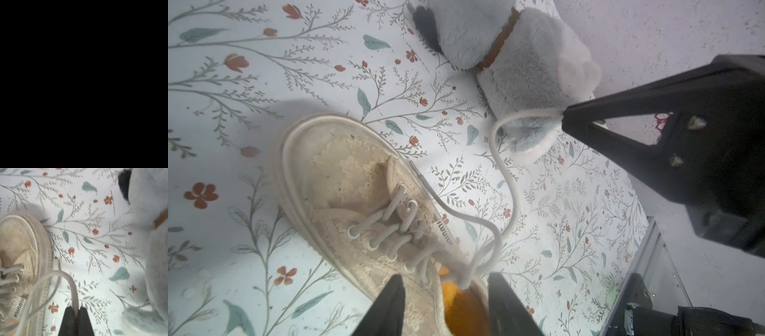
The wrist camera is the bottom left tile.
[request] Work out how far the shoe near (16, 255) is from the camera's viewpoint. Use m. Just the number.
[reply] 0.209
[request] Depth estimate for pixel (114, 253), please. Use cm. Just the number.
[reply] 24.3
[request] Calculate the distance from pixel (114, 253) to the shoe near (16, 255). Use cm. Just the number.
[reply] 15.7
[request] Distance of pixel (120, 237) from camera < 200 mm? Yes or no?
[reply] no
